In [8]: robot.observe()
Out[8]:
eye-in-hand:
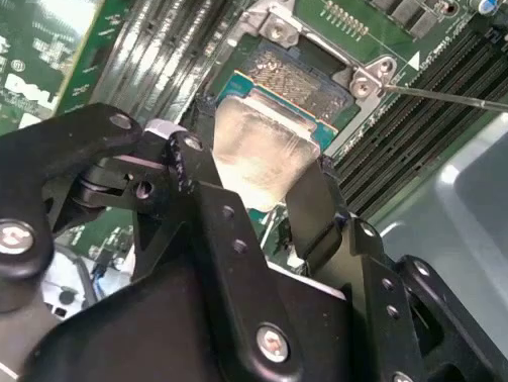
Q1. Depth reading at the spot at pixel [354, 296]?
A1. 9.4 centimeters.

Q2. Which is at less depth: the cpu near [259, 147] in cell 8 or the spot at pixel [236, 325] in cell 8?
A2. The spot at pixel [236, 325] in cell 8.

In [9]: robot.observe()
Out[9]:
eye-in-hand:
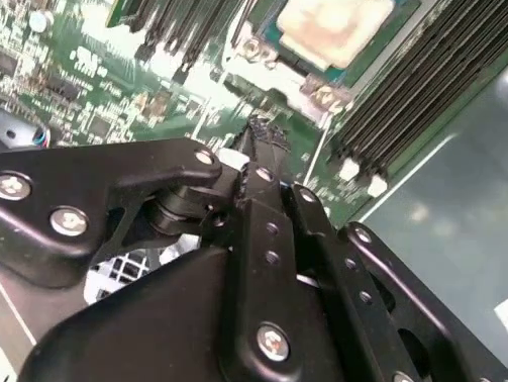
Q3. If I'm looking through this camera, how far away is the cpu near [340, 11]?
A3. 18.2 centimeters.

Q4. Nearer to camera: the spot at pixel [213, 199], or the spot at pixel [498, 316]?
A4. The spot at pixel [213, 199].

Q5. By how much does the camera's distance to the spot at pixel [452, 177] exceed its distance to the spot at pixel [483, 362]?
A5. 11.4 centimeters.

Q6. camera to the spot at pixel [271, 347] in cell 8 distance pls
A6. 6.3 centimeters.

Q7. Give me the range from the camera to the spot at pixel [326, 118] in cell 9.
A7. 22.1 centimeters.

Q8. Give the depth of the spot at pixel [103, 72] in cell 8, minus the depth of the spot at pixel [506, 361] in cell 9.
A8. 2.4 centimeters.

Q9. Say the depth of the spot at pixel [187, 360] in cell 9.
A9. 6.1 centimeters.

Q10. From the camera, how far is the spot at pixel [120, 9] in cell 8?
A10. 14.2 centimeters.

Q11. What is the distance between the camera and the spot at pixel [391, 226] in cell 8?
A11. 22.7 centimeters.

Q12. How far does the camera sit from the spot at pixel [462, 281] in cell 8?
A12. 17.8 centimeters.

